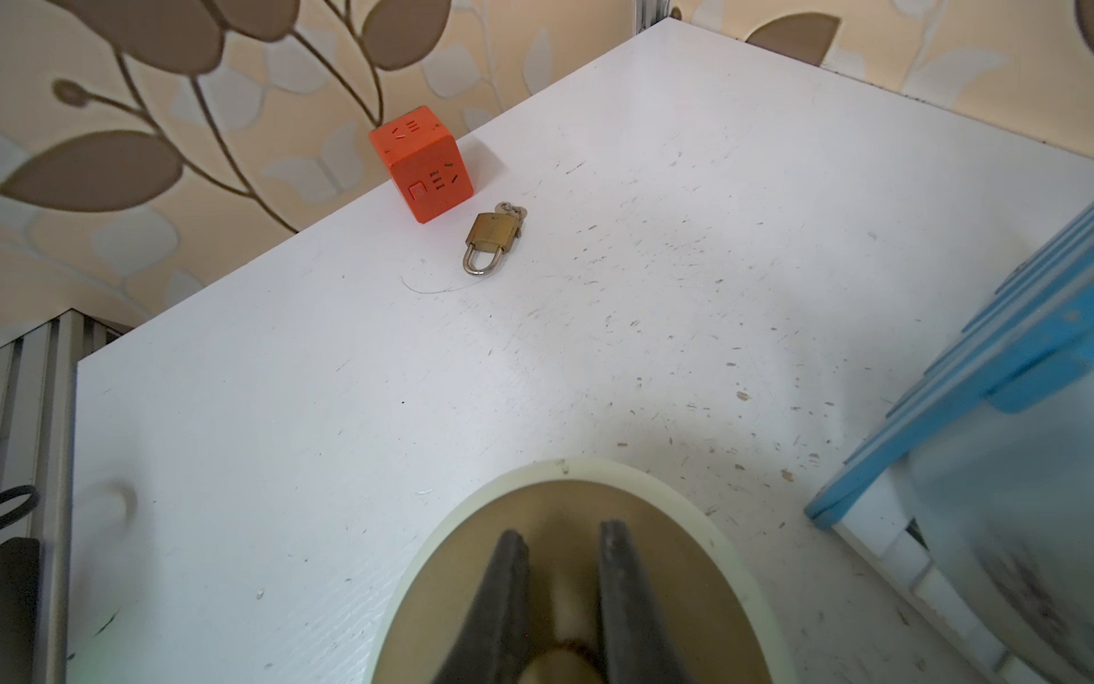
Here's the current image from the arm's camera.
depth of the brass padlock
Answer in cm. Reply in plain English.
Depth: 31.8 cm.
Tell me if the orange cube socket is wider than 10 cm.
No.
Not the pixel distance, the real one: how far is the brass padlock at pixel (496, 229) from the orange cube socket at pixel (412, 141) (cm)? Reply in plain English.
Around 9.8 cm, point to point.
